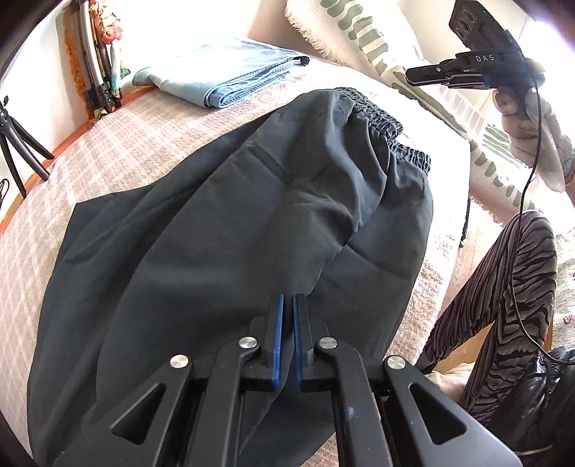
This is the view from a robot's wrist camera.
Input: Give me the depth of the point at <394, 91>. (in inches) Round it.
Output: 15 inches
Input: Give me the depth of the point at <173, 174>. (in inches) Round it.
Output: 7 inches
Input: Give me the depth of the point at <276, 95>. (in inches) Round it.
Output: 12 inches
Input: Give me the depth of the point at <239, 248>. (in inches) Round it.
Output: 6 inches
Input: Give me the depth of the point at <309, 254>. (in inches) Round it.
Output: 6 inches
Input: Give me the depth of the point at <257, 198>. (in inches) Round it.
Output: 7 inches
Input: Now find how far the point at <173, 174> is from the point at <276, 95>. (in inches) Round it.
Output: 9 inches
